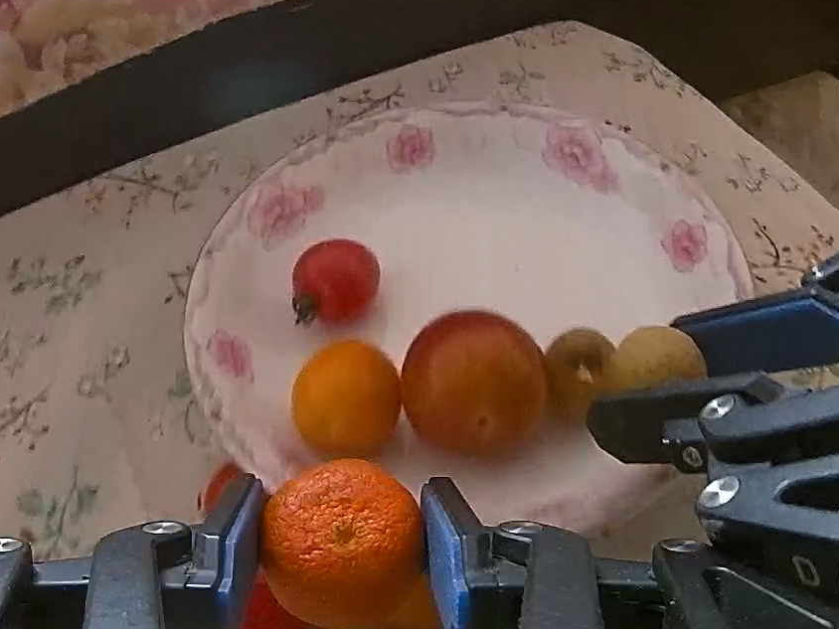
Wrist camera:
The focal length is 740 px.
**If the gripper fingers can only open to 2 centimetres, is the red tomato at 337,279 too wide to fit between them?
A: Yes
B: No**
A

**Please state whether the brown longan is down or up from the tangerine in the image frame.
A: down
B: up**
B

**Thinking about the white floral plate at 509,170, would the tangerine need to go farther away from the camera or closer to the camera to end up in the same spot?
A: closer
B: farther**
B

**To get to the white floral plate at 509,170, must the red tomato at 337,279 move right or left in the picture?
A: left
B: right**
B

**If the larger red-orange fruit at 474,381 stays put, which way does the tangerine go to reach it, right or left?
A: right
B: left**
A

